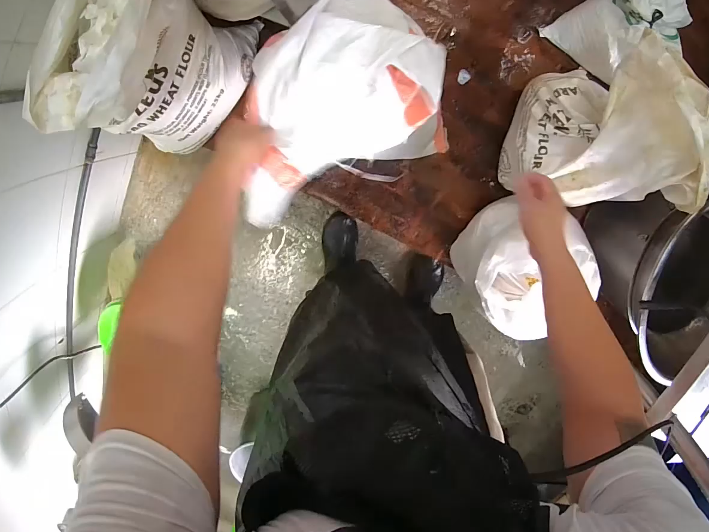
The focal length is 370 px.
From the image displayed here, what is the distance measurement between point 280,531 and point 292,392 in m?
0.314

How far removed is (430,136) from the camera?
833 millimetres

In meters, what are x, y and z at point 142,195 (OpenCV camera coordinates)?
(-0.735, -0.245, 1.107)

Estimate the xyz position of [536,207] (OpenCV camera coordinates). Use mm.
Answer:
(260, -87, 479)

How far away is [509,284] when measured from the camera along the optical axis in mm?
687

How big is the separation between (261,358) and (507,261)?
1.012m

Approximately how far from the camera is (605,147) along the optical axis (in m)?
0.525

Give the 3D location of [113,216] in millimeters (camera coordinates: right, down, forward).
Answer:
(-840, -178, 1074)

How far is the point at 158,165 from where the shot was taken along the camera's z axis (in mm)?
1068

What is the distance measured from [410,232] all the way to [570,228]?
0.423 meters

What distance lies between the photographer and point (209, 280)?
1.026 ft

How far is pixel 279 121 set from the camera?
1.772 feet

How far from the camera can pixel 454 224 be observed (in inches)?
38.66

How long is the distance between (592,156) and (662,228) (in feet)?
1.032

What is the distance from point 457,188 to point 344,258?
0.382m

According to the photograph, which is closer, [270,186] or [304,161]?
[270,186]

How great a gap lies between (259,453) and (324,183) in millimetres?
706

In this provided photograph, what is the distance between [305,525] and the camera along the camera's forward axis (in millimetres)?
202

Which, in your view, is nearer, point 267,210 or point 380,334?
point 267,210

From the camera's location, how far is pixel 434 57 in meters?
0.554
